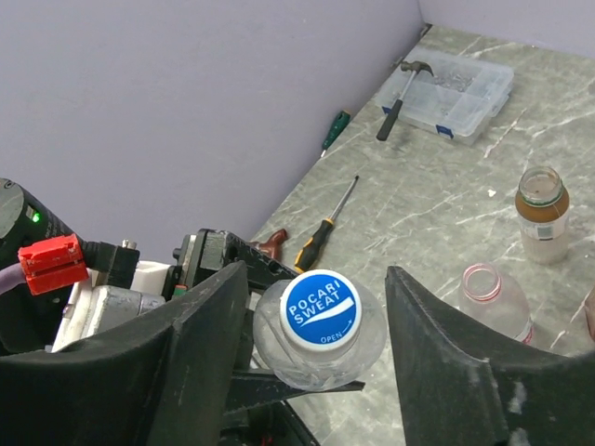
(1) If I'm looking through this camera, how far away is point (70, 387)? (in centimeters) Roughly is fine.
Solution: The depth is 5 cm.
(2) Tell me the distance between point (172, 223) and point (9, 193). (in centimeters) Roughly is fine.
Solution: Estimated: 50 cm.
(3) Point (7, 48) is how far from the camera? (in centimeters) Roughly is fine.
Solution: Roughly 48 cm from the viewpoint.
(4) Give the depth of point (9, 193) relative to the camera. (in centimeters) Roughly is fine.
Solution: Roughly 21 cm.
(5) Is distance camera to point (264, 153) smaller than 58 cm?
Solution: No.
